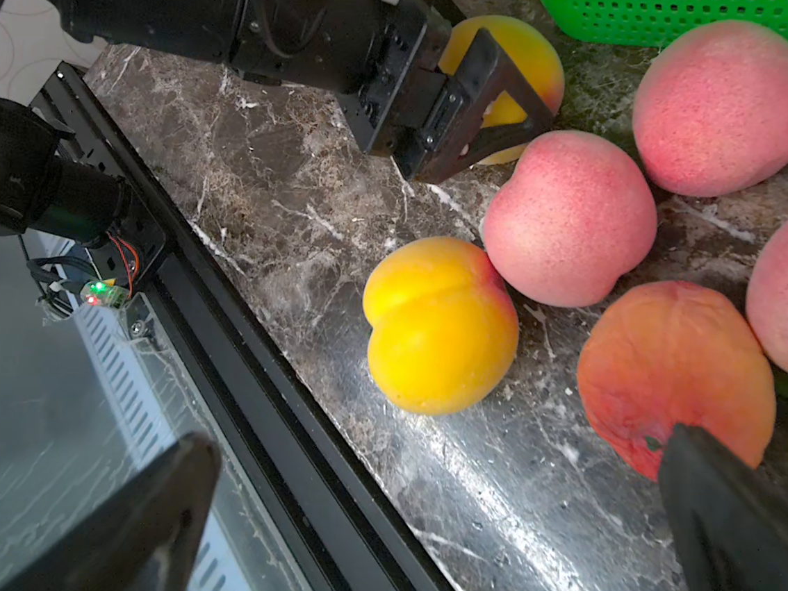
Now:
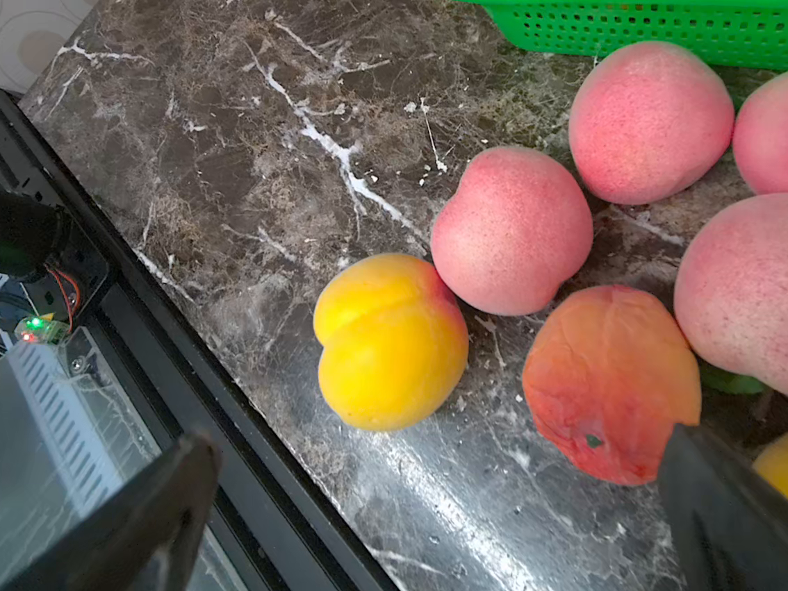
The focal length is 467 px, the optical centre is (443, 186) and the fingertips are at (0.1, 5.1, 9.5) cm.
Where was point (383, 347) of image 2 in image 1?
[433, 332]
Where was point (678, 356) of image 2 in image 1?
[751, 362]
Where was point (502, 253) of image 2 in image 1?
[561, 242]
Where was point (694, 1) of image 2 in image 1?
out of view
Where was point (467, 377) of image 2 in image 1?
[515, 366]
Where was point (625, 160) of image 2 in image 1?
[696, 149]
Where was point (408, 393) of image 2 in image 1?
[458, 379]
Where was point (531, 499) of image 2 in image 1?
[579, 495]
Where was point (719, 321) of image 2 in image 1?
out of view
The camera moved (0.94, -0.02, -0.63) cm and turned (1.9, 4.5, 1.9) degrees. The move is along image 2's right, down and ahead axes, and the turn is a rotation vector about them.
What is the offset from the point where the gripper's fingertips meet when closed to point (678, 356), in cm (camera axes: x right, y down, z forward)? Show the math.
In image 1: (751, 362)
Lens distortion: small
Corrected for the turn = (751, 362) rotated by (-1.9, -4.5, -1.9) degrees = (710, 362)
Disparity in x = 710 - 678 = 32 px
Pixels from centre = 710 - 443 = 267 px
Depth = (focal length * move right - pixels from centre * move ahead) / disparity = (467 * 0.94 - 267 * (-0.63)) / 32 = (438.98 - (-168.21)) / 32 = 607.19 / 32 = 19.0 cm
Right of the camera ~ 9.6 cm
Down from the camera ~ 6.5 cm
Offset = (right, down, depth) - fingertips = (9.6, 6.5, 19.0) - (0.1, 5.1, 9.5) = (9.5, 1.4, 9.5) cm
Between the fingers? no
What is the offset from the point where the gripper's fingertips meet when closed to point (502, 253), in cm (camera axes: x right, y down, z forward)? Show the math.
In image 1: (561, 242)
Lens distortion: small
Corrected for the turn = (561, 242) rotated by (-1.9, -4.5, -1.9) degrees = (525, 253)
Disparity in x = 525 - 502 = 23 px
Pixels from centre = 525 - 443 = 82 px
Depth = (focal length * move right - pixels from centre * move ahead) / disparity = (467 * 0.94 - 82 * (-0.63)) / 23 = (438.98 - (-51.66)) / 23 = 490.64 / 23 = 21.3 cm
Right of the camera ~ 2.7 cm
Down from the camera ~ 2.8 cm
Offset = (right, down, depth) - fingertips = (2.7, 2.8, 21.3) - (0.1, 5.1, 9.5) = (2.6, -2.3, 11.8) cm
Between the fingers? no
